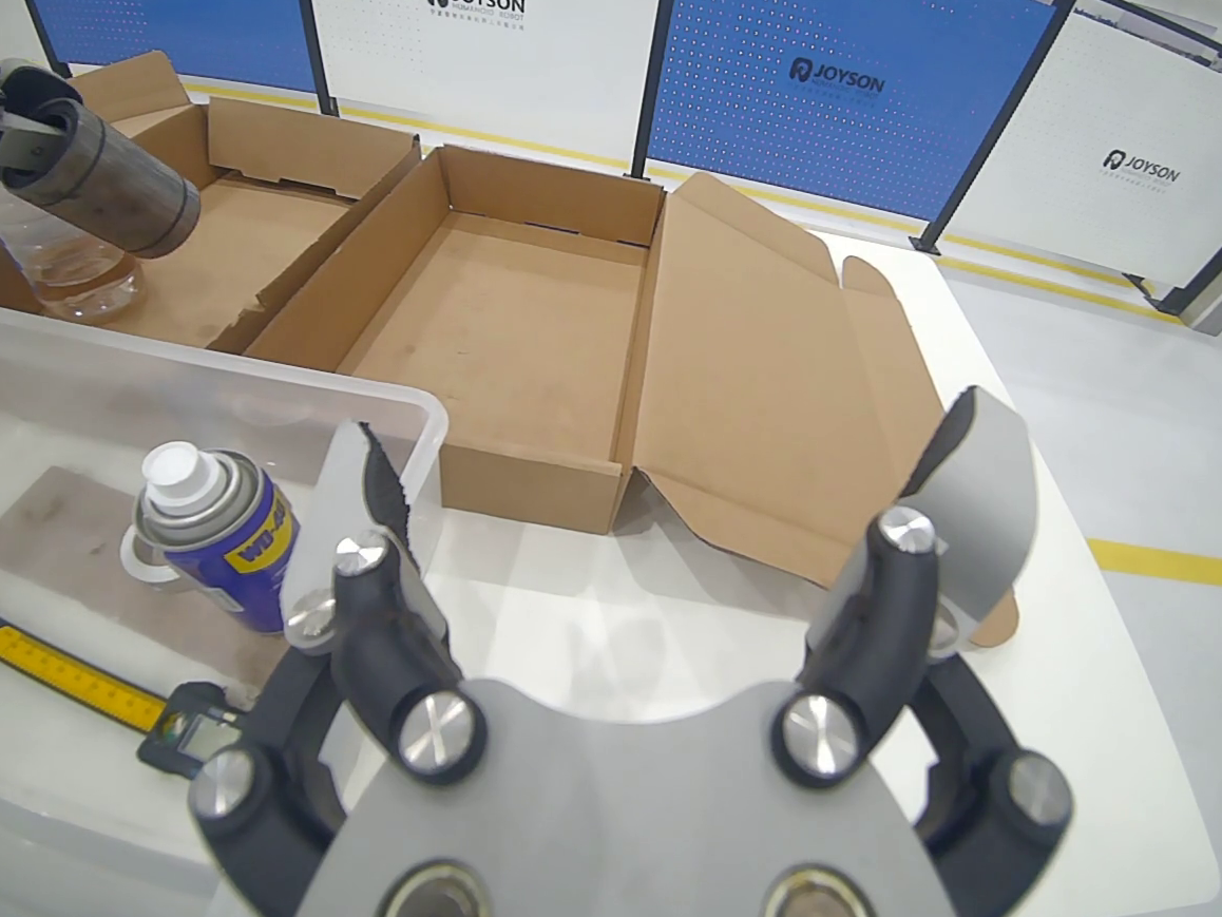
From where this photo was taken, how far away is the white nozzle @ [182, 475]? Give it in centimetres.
16.1 cm.
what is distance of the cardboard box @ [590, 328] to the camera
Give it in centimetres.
41.4 cm.
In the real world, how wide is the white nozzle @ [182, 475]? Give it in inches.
1.0 in.
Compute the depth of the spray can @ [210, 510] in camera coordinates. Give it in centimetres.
16.8 cm.
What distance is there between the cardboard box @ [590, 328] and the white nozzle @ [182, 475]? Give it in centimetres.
28.9 cm.
